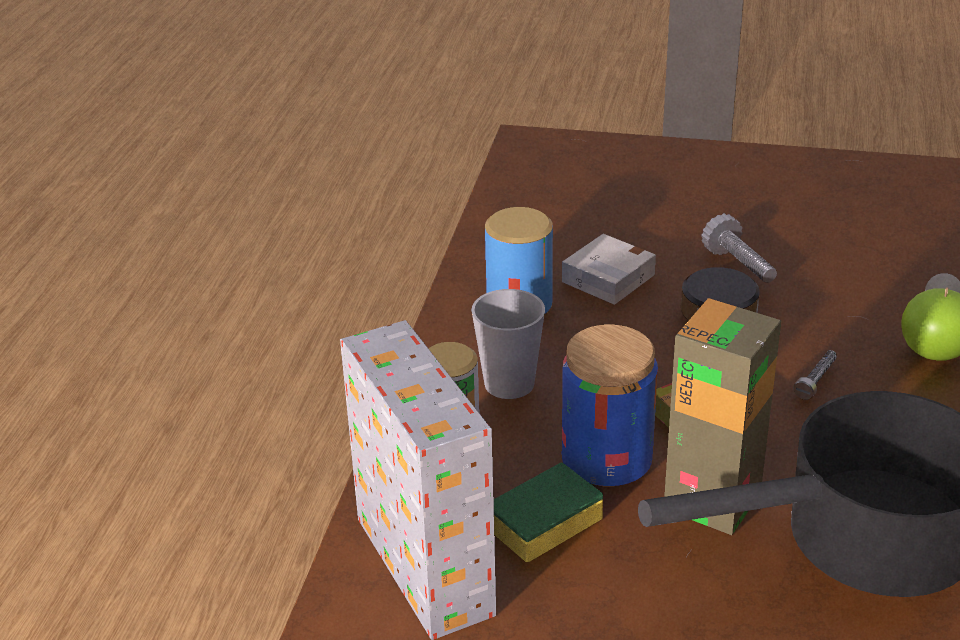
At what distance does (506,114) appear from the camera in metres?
3.551

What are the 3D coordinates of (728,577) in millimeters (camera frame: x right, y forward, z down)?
(219, 1232, 227)

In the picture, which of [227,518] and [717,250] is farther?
[227,518]

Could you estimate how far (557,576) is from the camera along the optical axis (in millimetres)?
1238

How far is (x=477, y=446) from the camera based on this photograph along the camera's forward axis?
3.562 ft

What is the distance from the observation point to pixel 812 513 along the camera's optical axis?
3.996 feet

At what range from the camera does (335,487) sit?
2.401 meters

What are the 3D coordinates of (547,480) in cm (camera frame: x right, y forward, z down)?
(6.2, 129.5, 14.9)

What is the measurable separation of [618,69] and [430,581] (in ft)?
9.155

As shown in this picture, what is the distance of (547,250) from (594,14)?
268.4cm

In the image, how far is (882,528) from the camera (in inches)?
45.94

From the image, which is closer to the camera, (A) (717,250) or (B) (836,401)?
(B) (836,401)

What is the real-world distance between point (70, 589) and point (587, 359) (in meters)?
1.265

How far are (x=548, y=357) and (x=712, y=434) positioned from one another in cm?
31.5

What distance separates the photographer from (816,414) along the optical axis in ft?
4.164

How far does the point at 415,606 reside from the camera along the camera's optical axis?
1.198m
